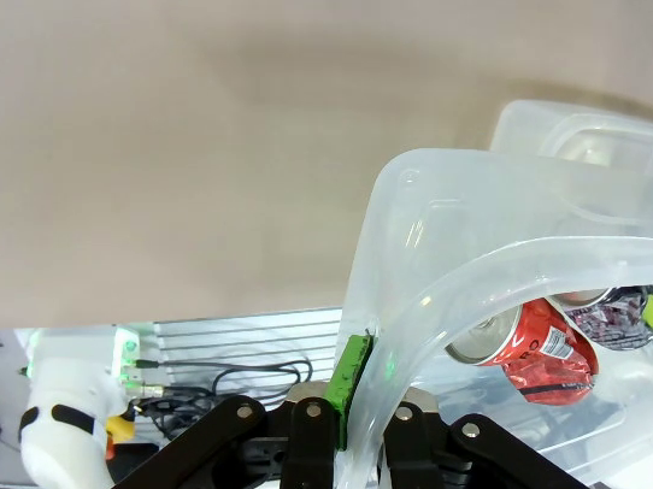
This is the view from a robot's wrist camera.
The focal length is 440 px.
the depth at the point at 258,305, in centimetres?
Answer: 44 cm.
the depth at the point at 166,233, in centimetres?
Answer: 37 cm.
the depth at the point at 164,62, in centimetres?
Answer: 28 cm.
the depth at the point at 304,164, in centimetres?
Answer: 36 cm.
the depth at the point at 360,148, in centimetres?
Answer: 36 cm.
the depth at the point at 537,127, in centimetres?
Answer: 32 cm.
